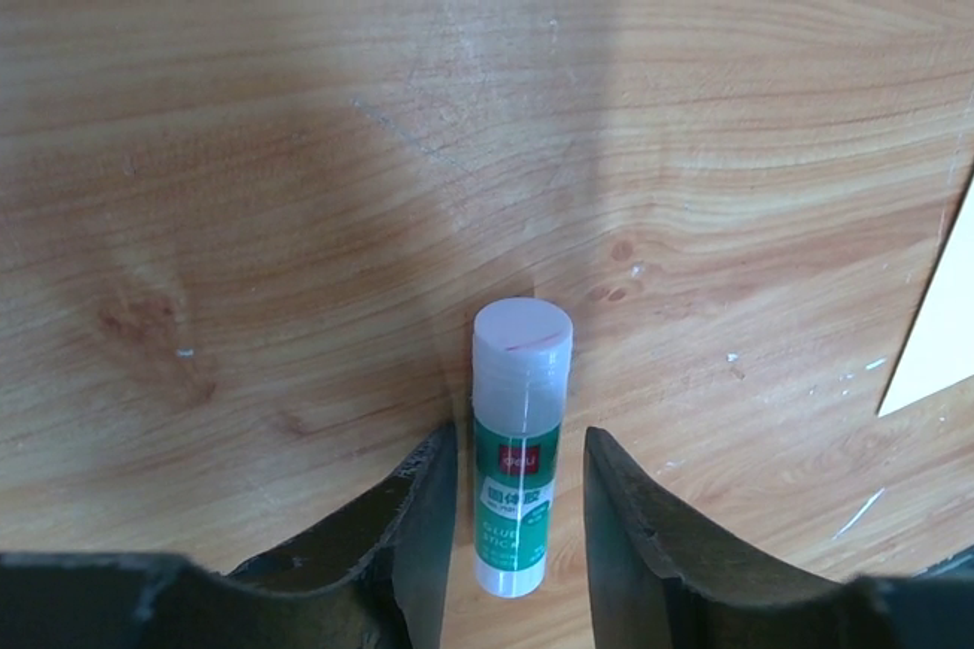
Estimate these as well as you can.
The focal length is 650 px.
> Give me the width of the glue stick at (521, 361), please. I need it in centimeters. Roughly is fine.
Around 2 cm
> Can you tell how far the glue stick at (521, 361) is from the camera? I need it in centimeters. Roughly is fine.
Around 12 cm
